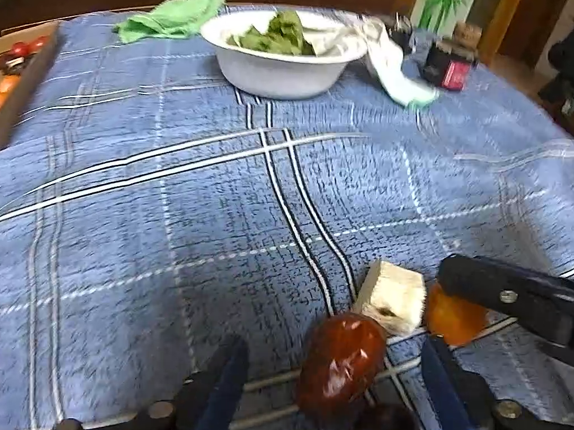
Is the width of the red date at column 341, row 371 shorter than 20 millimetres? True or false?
False
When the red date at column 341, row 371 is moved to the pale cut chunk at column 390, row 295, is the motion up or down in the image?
up
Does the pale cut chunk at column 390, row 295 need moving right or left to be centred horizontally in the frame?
left
